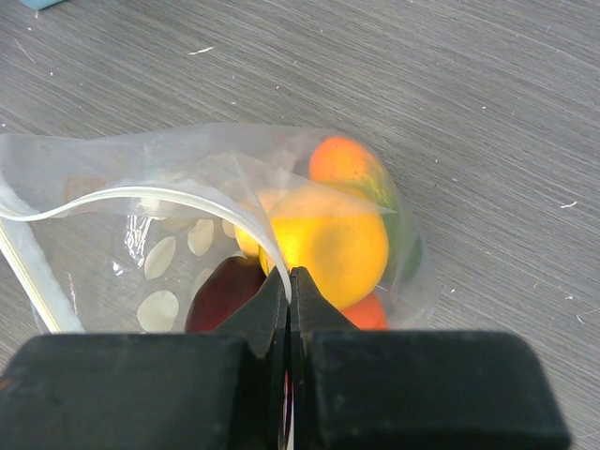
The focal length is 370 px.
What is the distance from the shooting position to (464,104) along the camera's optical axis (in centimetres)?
30.3

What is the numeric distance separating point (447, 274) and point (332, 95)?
180 millimetres

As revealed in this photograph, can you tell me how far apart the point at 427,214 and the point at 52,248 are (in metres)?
0.35

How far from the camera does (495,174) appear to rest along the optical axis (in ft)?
0.97

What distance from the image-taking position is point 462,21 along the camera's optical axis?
0.31m

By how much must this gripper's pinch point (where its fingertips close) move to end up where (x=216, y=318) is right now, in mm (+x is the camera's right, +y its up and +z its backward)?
(-44, -35, -67)

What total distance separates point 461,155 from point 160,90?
0.910ft

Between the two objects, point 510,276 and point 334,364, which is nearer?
point 334,364

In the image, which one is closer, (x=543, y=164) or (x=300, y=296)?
(x=300, y=296)

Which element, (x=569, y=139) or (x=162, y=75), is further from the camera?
(x=162, y=75)

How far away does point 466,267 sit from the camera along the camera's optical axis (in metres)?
0.30

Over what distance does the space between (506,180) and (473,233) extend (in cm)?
5.0

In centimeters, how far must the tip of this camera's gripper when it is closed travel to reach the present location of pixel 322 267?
6.9

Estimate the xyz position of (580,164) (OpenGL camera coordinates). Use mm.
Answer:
(225, 51, -287)

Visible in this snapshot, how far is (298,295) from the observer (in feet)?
0.35

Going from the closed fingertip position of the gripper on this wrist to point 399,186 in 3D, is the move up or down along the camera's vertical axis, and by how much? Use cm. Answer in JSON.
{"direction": "up", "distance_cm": 5.4}

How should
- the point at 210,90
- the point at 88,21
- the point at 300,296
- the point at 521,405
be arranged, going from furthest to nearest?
1. the point at 88,21
2. the point at 210,90
3. the point at 300,296
4. the point at 521,405

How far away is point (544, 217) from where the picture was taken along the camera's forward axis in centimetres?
28.9

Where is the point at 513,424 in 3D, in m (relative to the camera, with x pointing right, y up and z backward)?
(0.018, -0.016, -0.029)

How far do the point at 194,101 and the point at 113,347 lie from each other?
342 millimetres

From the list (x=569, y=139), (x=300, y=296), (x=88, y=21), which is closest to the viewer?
(x=300, y=296)

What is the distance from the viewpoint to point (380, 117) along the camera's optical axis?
313 mm

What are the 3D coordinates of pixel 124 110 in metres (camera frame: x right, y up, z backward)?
(-0.164, 0.115, -0.352)

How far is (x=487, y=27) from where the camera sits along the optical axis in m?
0.30

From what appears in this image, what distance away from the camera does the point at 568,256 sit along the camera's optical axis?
0.28 meters

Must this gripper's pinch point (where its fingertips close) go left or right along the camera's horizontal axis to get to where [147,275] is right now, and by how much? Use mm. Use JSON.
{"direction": "left", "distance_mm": 142}

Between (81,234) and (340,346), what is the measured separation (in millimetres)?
391
